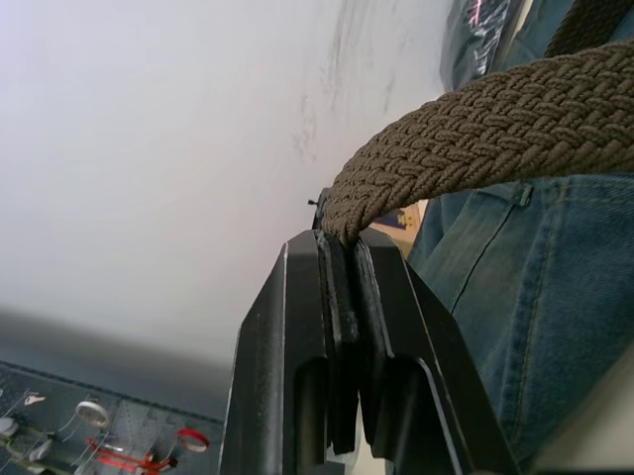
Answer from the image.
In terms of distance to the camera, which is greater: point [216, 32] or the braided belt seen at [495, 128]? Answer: Point [216, 32]
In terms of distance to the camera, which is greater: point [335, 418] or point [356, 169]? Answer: Point [356, 169]
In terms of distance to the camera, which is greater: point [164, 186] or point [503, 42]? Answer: Point [164, 186]
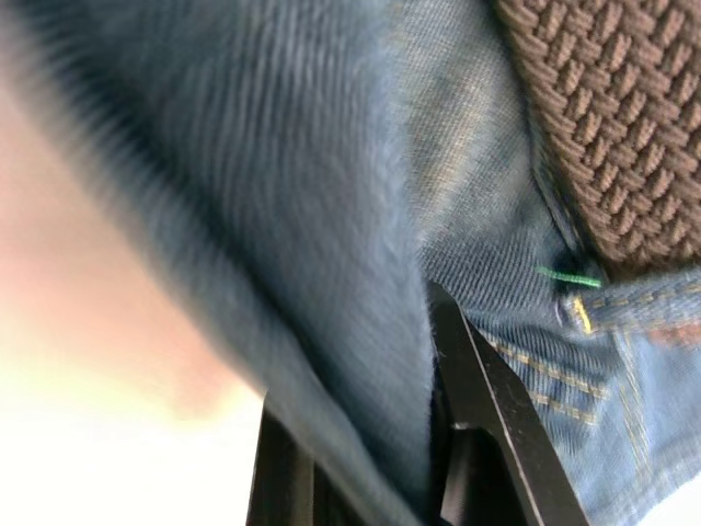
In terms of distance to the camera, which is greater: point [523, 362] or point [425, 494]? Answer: Point [523, 362]
